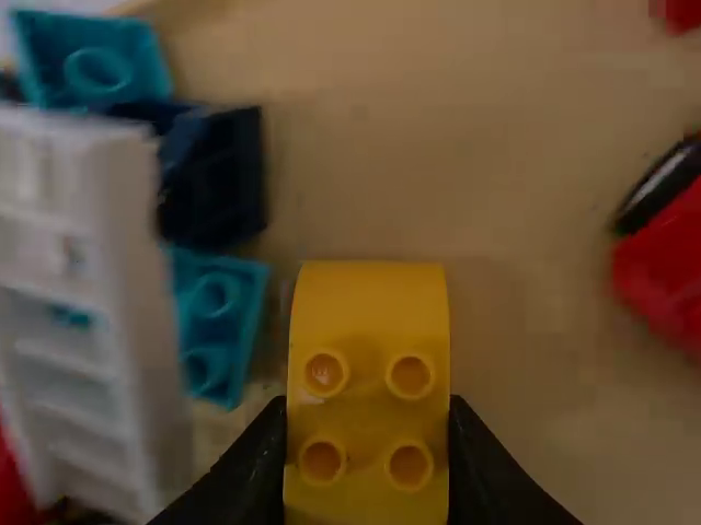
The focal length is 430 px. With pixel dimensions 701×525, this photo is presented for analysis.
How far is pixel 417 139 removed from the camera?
0.359ft

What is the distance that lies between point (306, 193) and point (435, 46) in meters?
0.051

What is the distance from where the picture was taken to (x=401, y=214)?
0.357 ft

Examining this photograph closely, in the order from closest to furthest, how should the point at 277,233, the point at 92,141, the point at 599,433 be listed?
the point at 92,141, the point at 599,433, the point at 277,233

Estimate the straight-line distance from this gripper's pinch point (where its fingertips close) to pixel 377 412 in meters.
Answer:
0.012

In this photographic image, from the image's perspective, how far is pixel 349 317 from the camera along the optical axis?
89mm

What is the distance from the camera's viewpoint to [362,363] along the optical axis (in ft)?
0.283

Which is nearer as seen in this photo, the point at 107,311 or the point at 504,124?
the point at 107,311

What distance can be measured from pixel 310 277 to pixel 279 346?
2.9cm

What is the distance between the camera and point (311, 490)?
0.083m

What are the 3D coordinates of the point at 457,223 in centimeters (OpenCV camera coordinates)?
(2.4, -1.1, 10.5)

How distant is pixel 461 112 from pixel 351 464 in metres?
0.086

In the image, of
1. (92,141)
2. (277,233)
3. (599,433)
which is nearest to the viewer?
(92,141)

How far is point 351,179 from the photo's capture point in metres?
0.113

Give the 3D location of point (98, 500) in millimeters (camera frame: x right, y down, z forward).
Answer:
(-62, 56, 101)

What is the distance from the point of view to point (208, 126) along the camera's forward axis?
9.0cm

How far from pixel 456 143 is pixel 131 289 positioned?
0.080 m

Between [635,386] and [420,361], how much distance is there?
0.050 metres

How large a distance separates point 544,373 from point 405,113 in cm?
7.2

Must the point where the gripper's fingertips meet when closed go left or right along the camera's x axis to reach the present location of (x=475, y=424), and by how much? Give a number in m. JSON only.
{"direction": "right", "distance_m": 0.021}

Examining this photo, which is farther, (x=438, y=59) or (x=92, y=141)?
(x=438, y=59)

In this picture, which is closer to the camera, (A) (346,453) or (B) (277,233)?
(A) (346,453)

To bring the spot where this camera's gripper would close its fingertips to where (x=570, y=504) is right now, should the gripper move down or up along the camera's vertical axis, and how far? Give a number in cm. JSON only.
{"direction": "down", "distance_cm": 1.8}

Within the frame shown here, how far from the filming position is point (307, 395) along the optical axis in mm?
85

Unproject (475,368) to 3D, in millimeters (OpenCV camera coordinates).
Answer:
(27, 24, 101)

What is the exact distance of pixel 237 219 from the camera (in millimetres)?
102

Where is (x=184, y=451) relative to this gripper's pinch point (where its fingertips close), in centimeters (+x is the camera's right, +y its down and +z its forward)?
(-4.1, 0.8, 0.3)
